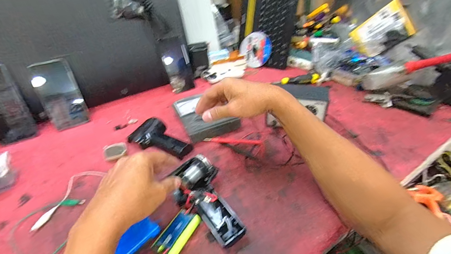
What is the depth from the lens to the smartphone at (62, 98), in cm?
55.2
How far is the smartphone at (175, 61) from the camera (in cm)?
67.8
